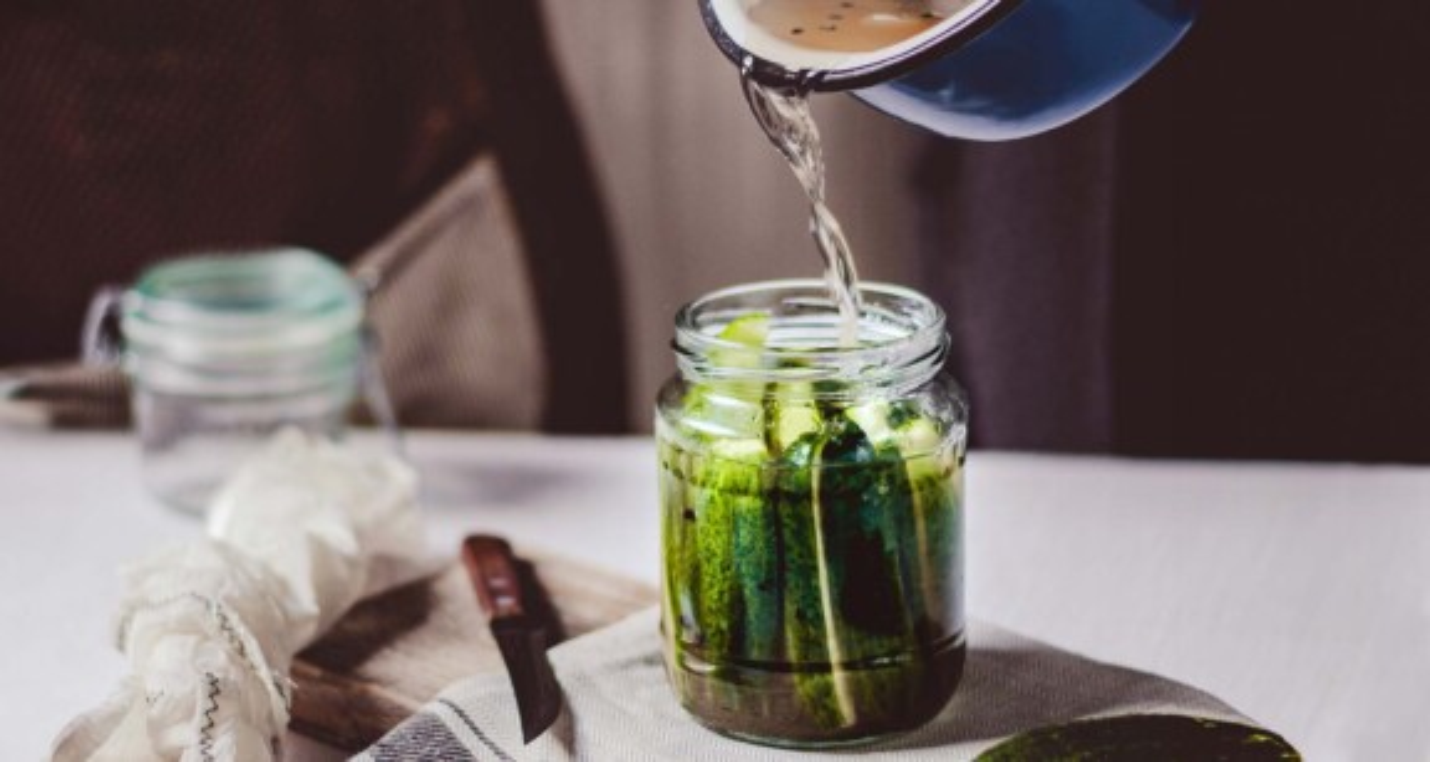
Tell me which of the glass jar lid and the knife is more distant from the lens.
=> glass jar lid
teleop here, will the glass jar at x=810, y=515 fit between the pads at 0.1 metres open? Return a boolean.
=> true
